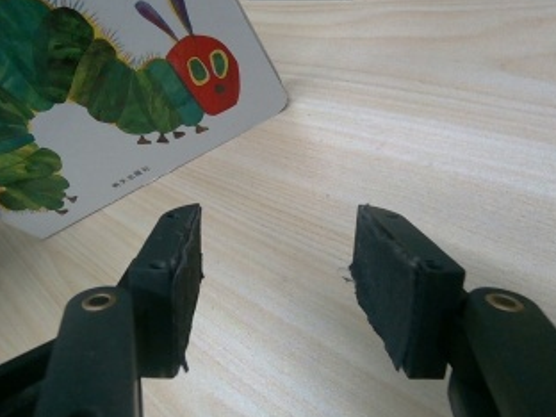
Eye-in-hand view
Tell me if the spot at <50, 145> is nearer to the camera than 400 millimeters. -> yes
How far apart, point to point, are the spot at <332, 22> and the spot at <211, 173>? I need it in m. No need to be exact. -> It's about 0.10 meters.
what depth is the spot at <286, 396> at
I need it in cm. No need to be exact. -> Approximately 14 centimeters.
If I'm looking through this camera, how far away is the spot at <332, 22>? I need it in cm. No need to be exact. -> The depth is 21 centimeters.
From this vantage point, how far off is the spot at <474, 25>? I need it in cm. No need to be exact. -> 18 centimeters.
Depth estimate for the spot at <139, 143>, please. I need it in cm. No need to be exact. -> Looks like 20 centimeters.
